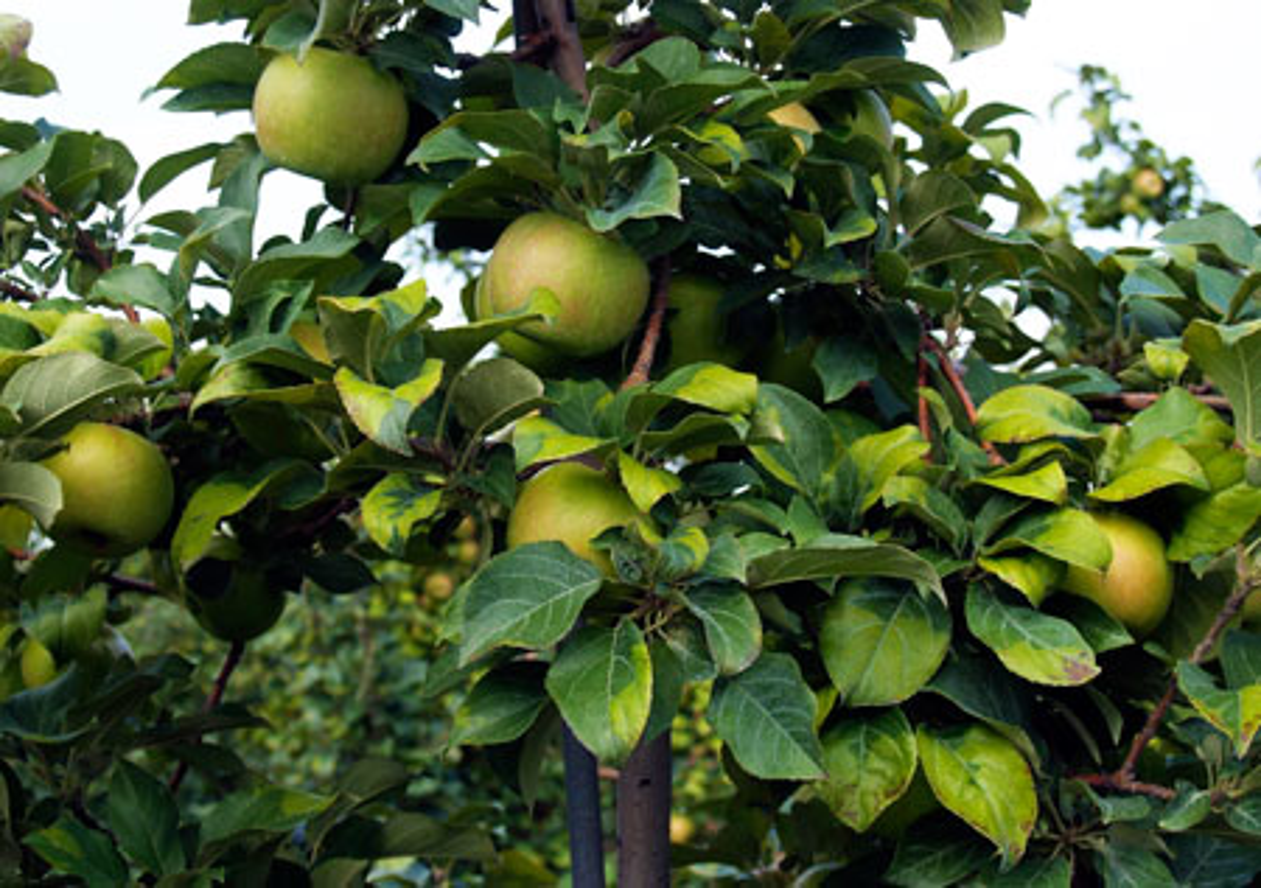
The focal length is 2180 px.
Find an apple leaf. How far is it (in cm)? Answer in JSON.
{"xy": [982, 782], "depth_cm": 95.4}
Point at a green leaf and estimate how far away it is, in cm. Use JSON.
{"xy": [842, 564], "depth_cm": 92.6}
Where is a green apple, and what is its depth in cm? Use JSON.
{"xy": [570, 278], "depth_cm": 100.7}
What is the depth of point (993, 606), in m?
0.97
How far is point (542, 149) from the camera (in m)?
1.01
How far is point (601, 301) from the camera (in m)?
1.02
